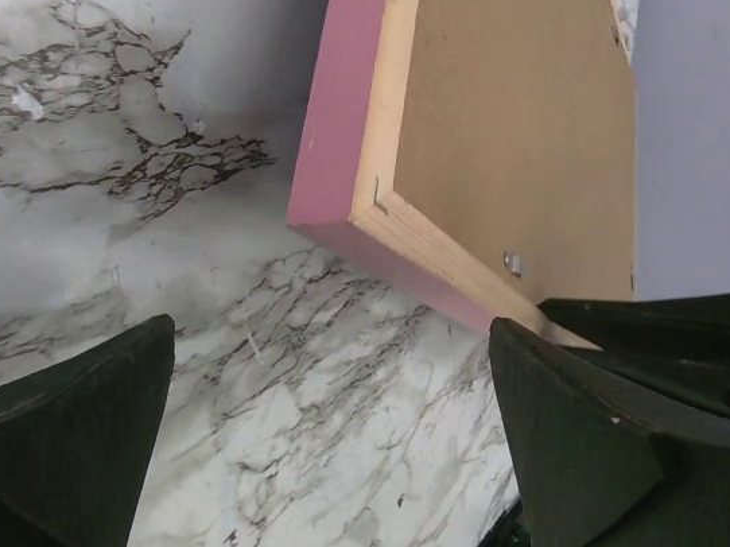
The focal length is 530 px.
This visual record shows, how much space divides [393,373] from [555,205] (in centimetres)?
13.5

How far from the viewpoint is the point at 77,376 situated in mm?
98

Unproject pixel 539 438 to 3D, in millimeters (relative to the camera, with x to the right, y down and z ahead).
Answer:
(37, 35, 112)

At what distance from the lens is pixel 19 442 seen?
3.12 inches

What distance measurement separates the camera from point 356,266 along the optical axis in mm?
273

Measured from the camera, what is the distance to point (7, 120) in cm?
13.9

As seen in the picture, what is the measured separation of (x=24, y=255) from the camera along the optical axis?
14.9cm

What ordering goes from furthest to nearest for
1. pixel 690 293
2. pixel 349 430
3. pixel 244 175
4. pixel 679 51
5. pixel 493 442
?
pixel 690 293 > pixel 679 51 > pixel 493 442 > pixel 349 430 > pixel 244 175

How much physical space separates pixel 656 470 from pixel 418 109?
0.419ft

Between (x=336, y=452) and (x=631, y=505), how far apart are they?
0.232 meters

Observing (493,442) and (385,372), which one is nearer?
(385,372)

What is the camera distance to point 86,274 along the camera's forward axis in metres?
0.164

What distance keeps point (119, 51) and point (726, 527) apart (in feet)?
0.591

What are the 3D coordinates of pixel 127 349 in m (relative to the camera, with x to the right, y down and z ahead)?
(-0.053, 0.017, 0.117)

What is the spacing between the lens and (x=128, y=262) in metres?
0.175

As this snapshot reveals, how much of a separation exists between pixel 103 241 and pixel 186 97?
57 millimetres

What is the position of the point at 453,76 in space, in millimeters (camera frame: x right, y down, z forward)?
(32, -71, 188)

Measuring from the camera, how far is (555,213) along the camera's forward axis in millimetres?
276

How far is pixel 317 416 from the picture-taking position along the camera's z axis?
0.273 m

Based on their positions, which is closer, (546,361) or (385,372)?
(546,361)

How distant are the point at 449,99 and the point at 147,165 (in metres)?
0.106

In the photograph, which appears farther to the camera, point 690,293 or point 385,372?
point 690,293

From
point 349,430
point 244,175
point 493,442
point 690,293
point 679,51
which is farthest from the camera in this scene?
point 690,293
